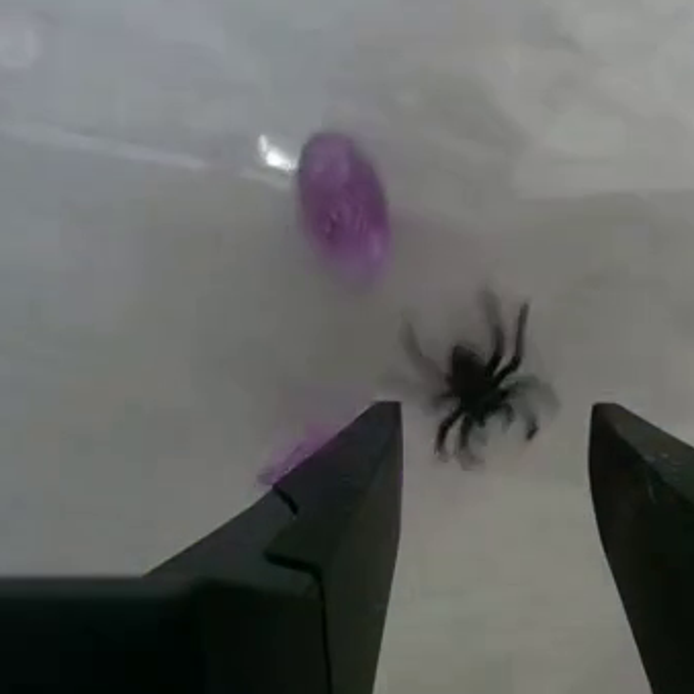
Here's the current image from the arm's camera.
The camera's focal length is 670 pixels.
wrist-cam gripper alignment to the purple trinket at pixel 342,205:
Left: 0.03 m, up: 0.03 m.
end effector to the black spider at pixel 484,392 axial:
0.03 m.
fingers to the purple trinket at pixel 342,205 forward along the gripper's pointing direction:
0.03 m.
